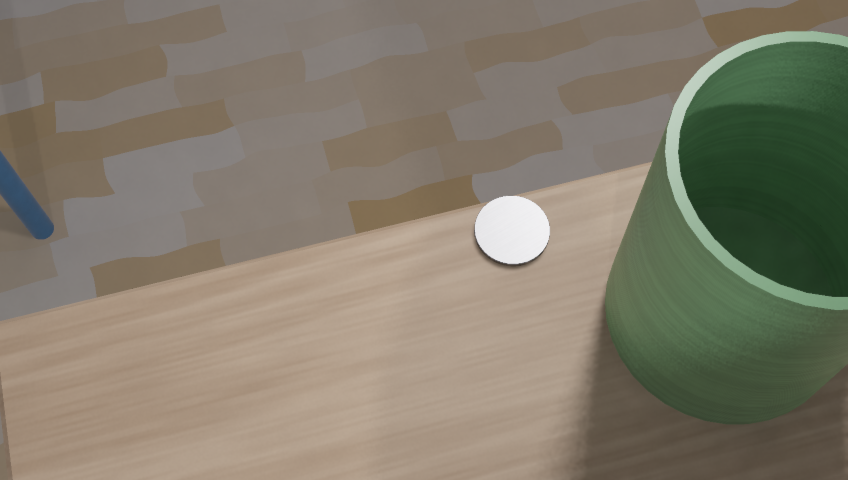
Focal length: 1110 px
The distance between the camera and the coin seen at (512, 230) comes out to 0.356 m.
Relative to the camera, point (488, 234) sits at a depth of 0.355 m.
From where the picture was taken, point (501, 204) is about 0.360 m away.
Going straight from the coin seen at (512, 230) to point (501, 204) covers 0.010 m.
From where the picture was taken, point (217, 109) is about 1.403 m away.
In camera coordinates, point (335, 365) has a depth of 0.340 m.
The camera is separated from point (715, 149) by 0.320 m.
Point (78, 246) appears at a camera distance of 1.325 m.
